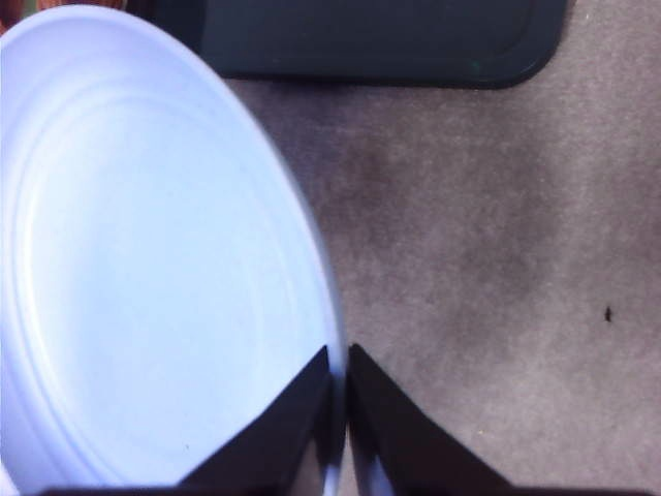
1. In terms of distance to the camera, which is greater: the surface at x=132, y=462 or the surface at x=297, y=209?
the surface at x=132, y=462
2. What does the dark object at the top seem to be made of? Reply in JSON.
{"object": "dark round-cornered object", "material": "probably plastic"}
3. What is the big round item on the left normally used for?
It looks like a plate, which is normally used for serving or holding food.
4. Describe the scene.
A large pale plate is tilted up close to the camera on the left, with dark gripper fingers at the bottom edge. Behind it is a mottled grey-brown surface with a small dark speck on the right. Part of a dark, round-cornered object shows at the top.
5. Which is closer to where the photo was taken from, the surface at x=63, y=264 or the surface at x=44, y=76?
the surface at x=44, y=76
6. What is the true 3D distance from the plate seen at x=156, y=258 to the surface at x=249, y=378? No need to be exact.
2 inches
